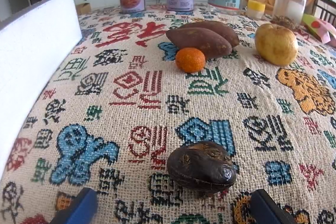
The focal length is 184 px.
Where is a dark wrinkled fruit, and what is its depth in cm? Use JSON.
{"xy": [200, 169], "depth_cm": 9.6}
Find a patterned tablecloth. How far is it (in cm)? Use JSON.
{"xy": [146, 96], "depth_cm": 16.8}
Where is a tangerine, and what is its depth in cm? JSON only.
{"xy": [189, 59], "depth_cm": 17.6}
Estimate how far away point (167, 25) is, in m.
0.286
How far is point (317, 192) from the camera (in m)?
0.107
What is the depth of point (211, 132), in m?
0.142
